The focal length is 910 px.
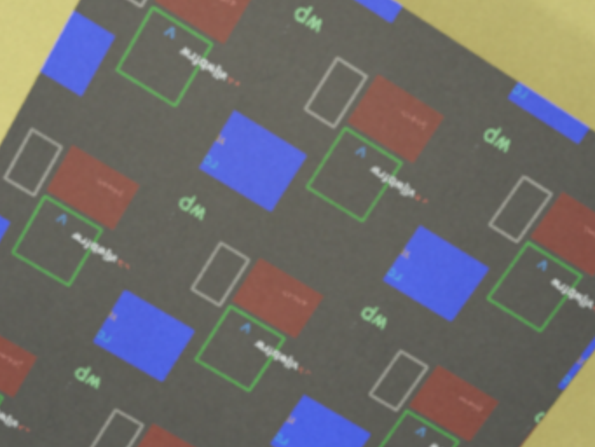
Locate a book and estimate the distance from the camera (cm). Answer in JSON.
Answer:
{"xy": [220, 322], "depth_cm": 23.8}

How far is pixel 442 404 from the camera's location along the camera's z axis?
24.3cm

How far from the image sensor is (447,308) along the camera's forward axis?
0.775ft

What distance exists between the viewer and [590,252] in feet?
0.762

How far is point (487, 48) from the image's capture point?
0.242 metres

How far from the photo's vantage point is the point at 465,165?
0.227 meters

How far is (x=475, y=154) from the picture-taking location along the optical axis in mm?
226

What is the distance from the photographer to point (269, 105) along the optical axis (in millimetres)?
223

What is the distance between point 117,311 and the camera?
0.237 m
